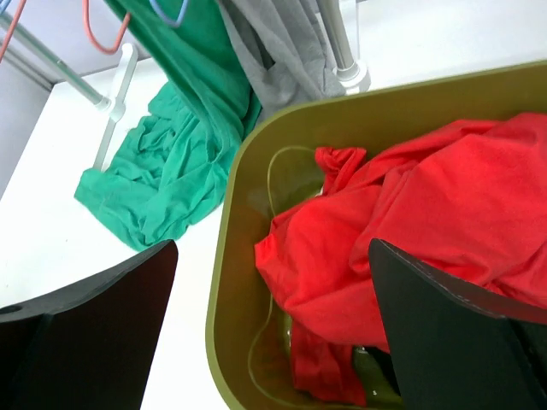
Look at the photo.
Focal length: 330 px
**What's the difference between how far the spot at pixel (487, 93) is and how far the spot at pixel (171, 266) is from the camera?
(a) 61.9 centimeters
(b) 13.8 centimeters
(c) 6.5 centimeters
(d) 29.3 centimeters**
b

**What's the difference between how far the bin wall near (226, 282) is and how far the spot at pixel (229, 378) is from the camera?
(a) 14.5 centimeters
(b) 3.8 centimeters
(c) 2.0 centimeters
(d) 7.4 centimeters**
b

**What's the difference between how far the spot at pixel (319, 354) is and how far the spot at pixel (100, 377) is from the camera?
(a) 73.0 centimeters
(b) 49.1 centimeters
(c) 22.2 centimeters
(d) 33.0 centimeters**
c

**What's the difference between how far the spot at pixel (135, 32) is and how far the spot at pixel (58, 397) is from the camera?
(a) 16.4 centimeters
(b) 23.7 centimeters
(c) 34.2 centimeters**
b

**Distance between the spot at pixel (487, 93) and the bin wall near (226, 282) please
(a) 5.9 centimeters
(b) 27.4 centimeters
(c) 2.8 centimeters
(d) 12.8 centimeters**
b

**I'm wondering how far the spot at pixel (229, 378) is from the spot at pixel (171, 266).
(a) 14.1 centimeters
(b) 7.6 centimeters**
a

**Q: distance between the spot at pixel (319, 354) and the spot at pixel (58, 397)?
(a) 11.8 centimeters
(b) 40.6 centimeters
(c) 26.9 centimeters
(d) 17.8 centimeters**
c

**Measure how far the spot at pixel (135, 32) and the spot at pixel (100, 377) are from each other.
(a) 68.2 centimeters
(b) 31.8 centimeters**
b

